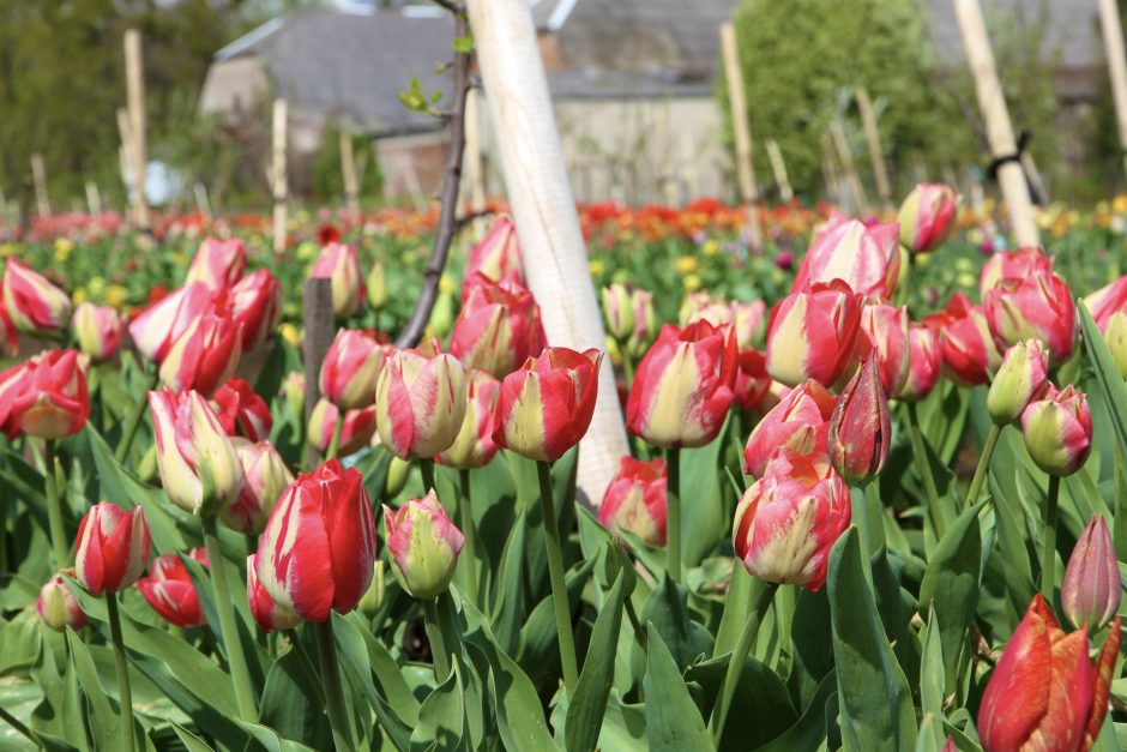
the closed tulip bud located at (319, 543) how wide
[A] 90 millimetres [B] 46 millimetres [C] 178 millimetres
[B] 46 millimetres
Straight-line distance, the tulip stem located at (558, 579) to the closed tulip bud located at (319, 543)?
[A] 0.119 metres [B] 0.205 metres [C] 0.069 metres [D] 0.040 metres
[A] 0.119 metres
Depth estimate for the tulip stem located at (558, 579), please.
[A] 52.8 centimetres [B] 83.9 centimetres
[B] 83.9 centimetres
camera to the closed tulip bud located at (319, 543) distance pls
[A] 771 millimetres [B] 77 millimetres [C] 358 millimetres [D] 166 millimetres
[A] 771 millimetres
